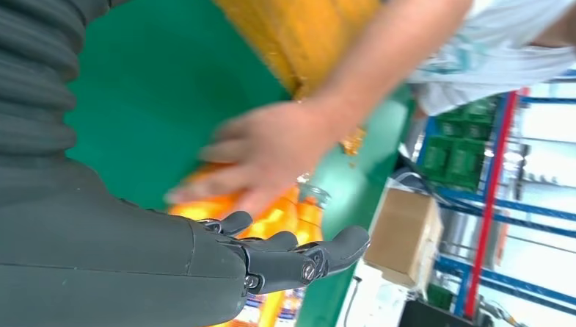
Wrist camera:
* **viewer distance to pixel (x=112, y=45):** 271 mm
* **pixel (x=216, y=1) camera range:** 340 mm
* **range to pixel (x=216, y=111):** 363 mm
